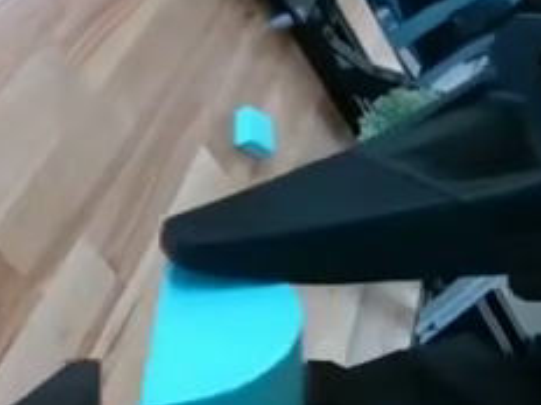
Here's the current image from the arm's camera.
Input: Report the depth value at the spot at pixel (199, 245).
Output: 120 mm
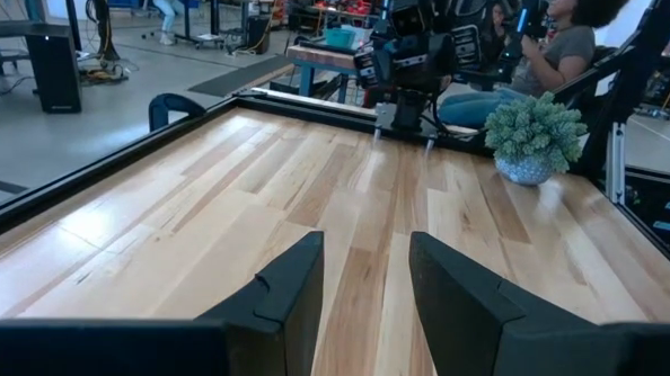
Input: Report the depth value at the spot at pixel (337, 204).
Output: 479 mm
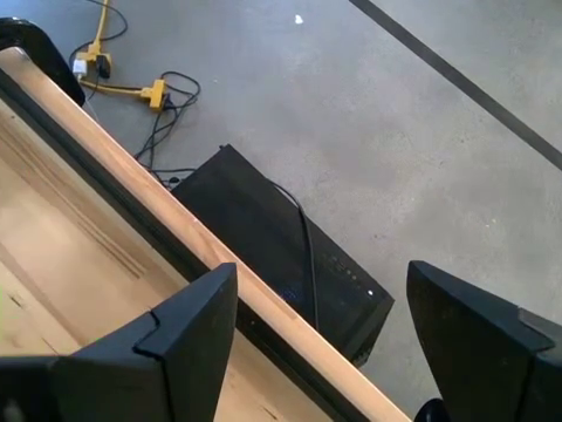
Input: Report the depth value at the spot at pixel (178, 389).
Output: 66 mm
